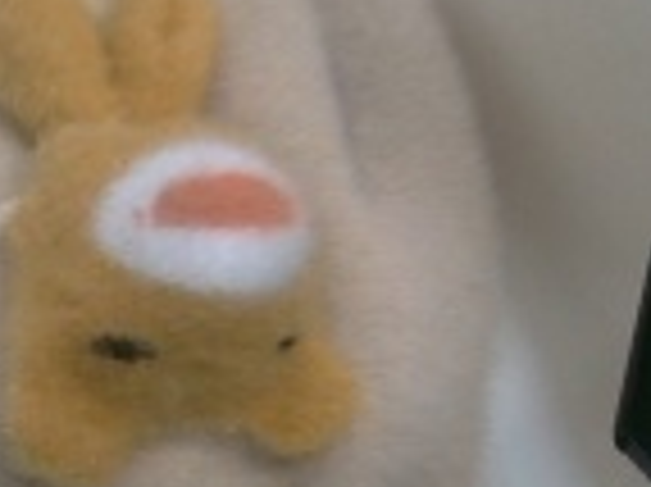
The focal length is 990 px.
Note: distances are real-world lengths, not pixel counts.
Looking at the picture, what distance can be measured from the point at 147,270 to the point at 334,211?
34mm

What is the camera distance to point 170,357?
109mm

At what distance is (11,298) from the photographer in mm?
110

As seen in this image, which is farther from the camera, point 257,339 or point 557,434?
point 557,434

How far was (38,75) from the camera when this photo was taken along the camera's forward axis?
0.394ft

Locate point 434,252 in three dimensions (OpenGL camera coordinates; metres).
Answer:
(0.014, -0.001, -0.141)

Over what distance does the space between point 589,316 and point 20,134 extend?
101 mm

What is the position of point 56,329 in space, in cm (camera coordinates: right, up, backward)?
(-3.0, -1.0, -10.8)

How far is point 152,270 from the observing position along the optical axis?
10.6cm

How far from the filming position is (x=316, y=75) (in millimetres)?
141

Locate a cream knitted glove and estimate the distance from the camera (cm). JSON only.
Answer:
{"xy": [166, 352], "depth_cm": 10.9}

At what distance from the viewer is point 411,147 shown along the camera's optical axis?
0.147 m

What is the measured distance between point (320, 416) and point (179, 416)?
0.055 ft

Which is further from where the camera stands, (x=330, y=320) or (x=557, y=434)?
(x=557, y=434)

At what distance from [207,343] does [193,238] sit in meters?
0.012

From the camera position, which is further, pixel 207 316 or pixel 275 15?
pixel 275 15

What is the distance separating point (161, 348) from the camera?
4.26 inches

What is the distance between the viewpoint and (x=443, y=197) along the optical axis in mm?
146
